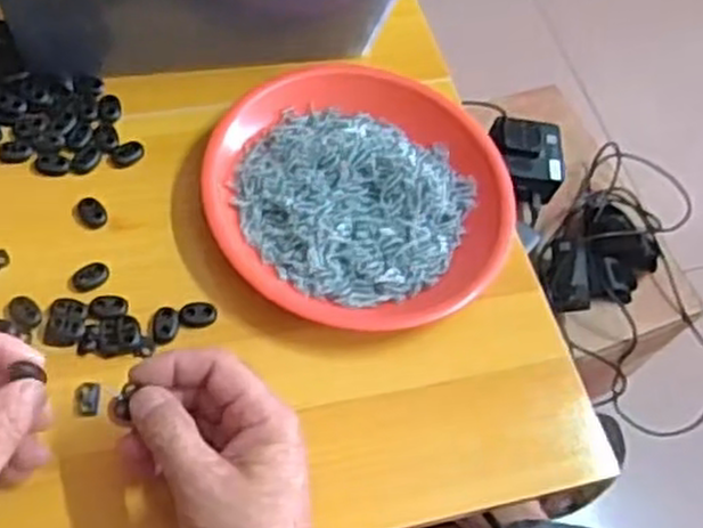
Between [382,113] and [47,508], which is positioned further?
[382,113]

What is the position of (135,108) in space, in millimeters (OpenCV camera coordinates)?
(-146, -104, 569)

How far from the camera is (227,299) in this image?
51.8 cm

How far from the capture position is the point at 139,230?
0.53 metres

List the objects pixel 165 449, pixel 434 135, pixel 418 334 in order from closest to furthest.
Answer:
pixel 165 449
pixel 418 334
pixel 434 135

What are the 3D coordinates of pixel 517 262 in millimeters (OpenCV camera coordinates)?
(104, -1, 549)

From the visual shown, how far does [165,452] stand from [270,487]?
52mm

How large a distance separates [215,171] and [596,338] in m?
0.49

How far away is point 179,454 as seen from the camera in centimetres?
39.8

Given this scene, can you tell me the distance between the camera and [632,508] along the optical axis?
1.22m

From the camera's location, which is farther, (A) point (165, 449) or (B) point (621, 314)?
(B) point (621, 314)

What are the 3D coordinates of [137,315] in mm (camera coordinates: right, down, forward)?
(-125, 30, 498)

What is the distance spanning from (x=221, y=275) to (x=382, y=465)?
0.484 ft

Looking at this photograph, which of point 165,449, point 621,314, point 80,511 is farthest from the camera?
point 621,314

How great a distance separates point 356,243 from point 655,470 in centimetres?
82.5

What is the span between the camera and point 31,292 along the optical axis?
494 millimetres

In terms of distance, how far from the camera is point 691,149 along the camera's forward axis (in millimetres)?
1596

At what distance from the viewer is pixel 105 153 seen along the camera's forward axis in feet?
1.80

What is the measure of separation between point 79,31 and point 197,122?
103 millimetres

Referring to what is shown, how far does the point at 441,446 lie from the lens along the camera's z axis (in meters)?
0.50

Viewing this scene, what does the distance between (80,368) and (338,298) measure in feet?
0.51

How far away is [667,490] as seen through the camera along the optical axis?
1.19 meters
